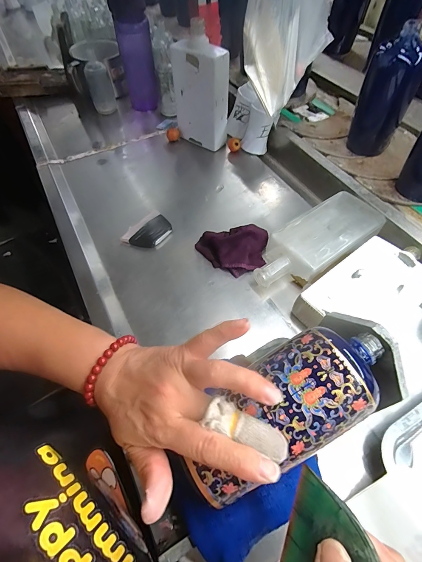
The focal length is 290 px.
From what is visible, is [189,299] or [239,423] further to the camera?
[189,299]

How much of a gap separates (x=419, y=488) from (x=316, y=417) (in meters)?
0.169

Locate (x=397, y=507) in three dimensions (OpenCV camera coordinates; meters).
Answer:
(0.172, 0.210, 0.268)

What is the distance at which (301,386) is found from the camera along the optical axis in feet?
0.727

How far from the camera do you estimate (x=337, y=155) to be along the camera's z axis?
1.893 ft

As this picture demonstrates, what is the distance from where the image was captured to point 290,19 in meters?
0.365

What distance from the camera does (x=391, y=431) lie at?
0.304 m

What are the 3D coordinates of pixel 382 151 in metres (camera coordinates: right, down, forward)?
(0.335, -0.254, 0.567)

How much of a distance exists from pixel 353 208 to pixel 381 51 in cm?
25.1

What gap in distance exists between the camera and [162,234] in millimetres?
484

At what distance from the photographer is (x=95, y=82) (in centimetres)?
67.2

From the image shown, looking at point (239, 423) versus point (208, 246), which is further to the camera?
point (208, 246)

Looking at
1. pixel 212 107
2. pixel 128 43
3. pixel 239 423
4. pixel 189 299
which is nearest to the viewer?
pixel 239 423

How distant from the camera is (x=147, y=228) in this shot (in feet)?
1.624

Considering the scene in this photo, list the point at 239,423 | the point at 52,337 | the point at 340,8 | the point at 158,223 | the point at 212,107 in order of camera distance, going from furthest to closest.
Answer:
the point at 340,8
the point at 212,107
the point at 158,223
the point at 52,337
the point at 239,423

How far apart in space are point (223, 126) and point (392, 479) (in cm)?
61.9

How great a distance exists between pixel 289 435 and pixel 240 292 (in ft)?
0.769

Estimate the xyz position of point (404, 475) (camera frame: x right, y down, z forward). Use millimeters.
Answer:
(187, 188, 281)

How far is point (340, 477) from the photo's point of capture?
323 millimetres

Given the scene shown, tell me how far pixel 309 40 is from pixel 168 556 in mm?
647

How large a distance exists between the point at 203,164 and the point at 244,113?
5.26 inches

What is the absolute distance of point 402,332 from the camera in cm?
35.8

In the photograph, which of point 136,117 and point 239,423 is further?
point 136,117
